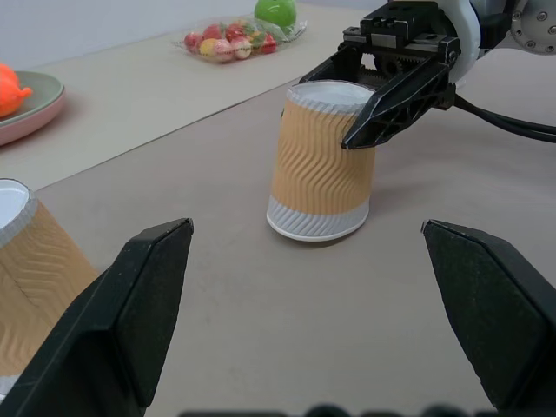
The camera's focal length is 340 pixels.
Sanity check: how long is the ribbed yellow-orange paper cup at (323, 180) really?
10.1 centimeters

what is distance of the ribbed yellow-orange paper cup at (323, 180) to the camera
20.3 centimeters

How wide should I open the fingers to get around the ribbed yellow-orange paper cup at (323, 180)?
6.0 centimeters

